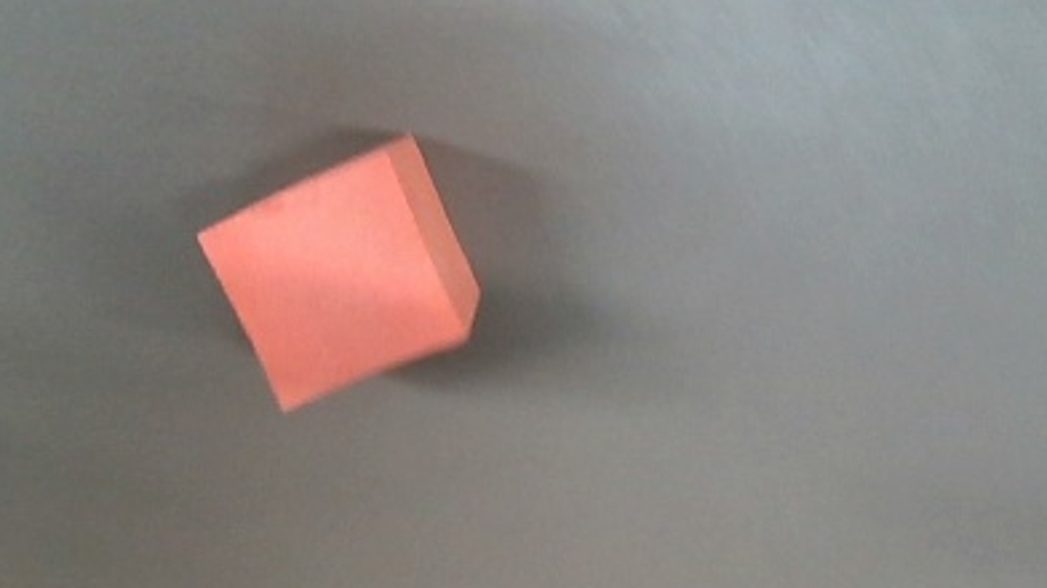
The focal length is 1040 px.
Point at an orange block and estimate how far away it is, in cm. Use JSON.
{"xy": [345, 271], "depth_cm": 30.5}
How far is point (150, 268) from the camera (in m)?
0.367
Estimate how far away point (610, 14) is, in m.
0.331
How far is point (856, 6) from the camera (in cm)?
32.4
